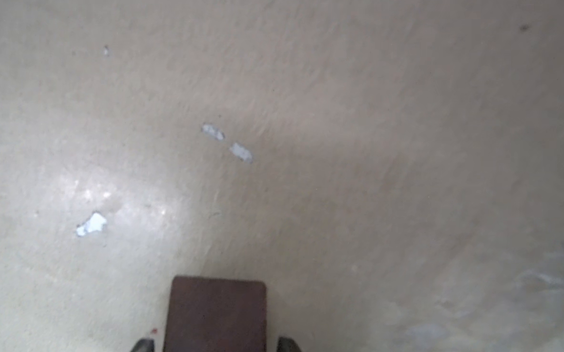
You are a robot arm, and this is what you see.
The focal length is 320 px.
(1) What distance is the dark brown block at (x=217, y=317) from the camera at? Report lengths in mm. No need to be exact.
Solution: Close to 94 mm.
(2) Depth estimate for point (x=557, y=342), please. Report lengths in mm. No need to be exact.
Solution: Depth: 111 mm.
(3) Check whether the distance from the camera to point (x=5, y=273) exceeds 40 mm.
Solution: yes
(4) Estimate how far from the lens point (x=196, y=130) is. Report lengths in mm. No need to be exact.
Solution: About 87 mm from the camera.
